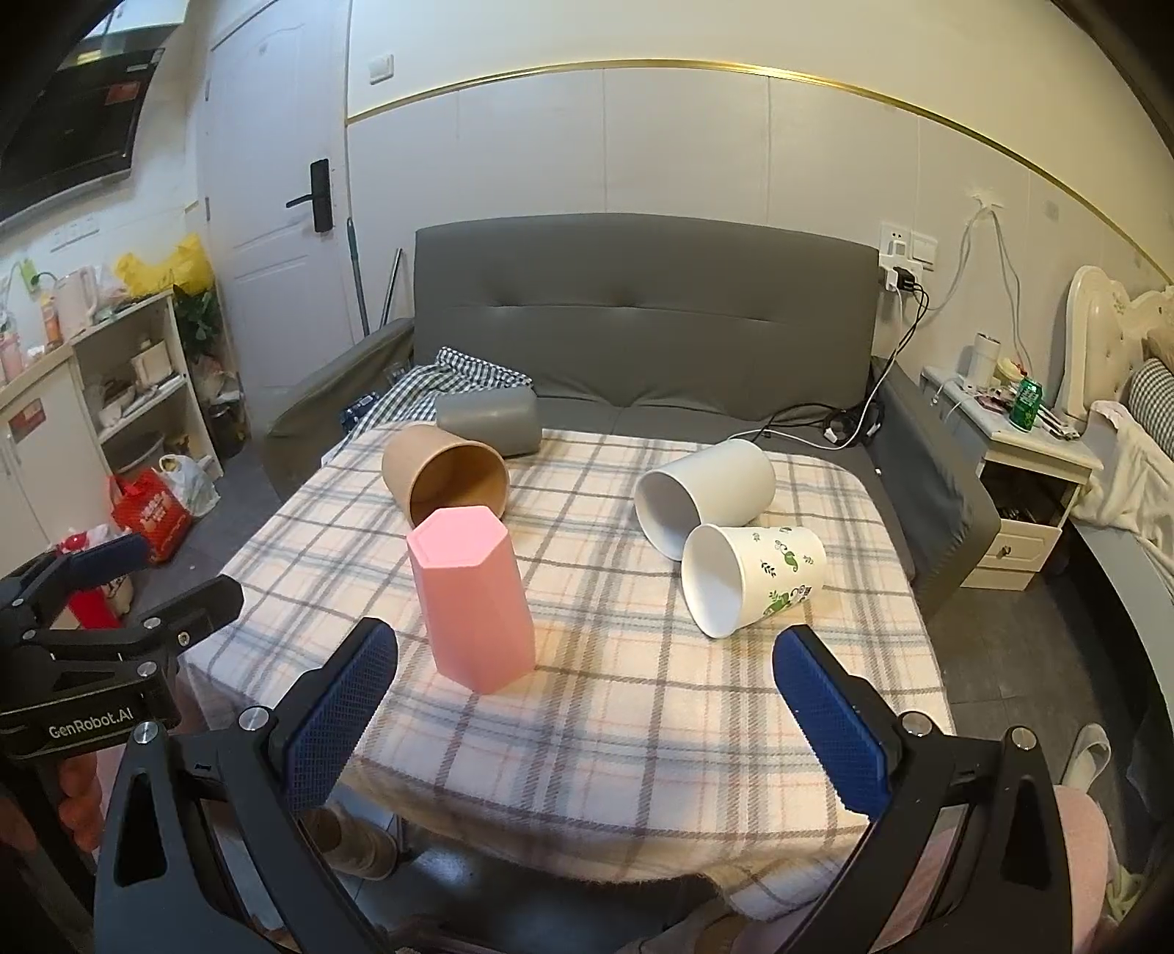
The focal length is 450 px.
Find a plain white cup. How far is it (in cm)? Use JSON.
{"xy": [723, 485], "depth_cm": 31.5}
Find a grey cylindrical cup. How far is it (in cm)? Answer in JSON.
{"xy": [499, 419], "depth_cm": 42.8}
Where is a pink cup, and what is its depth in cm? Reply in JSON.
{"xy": [467, 574], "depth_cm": 20.3}
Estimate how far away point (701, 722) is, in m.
0.225
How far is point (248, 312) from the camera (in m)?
1.348
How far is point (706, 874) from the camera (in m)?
0.176
